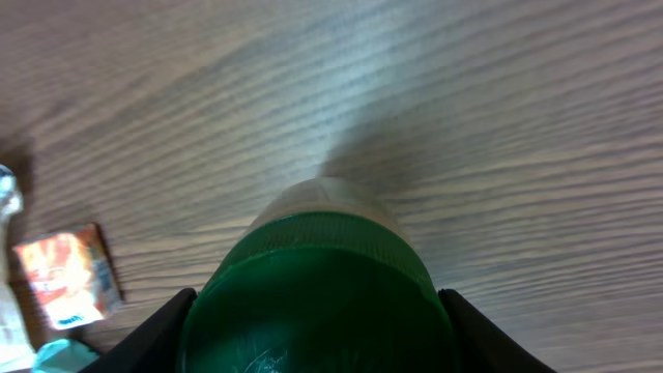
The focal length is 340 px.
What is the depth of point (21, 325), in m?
0.284
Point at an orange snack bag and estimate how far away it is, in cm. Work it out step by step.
Position in the image: (63, 258)
Endpoints: (54, 233), (84, 324)
Apparent span = √((84 − 54)² + (324 − 233)²) = 96 px
Real span ≈ 7.4 cm
Depth = focal length × real span ÷ apparent span = 340 × 7.4 ÷ 96 = 26.2 cm
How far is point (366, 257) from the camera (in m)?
0.069
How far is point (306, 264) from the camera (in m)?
0.069
